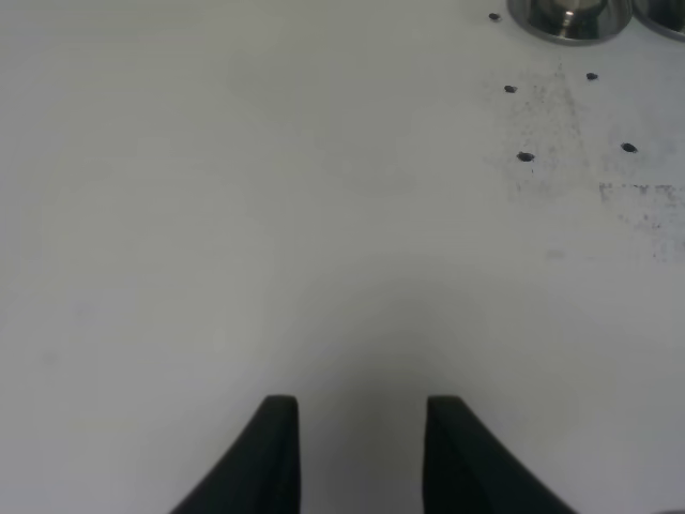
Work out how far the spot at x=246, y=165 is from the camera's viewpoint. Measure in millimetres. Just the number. 397
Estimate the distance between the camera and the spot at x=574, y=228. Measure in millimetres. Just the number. 378
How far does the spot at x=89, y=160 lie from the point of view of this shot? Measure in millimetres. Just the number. 395
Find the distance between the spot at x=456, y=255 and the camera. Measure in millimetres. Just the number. 365
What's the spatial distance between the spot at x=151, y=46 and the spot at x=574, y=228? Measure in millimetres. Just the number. 308
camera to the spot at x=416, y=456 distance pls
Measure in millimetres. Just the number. 303
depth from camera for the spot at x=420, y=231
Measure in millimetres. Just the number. 373
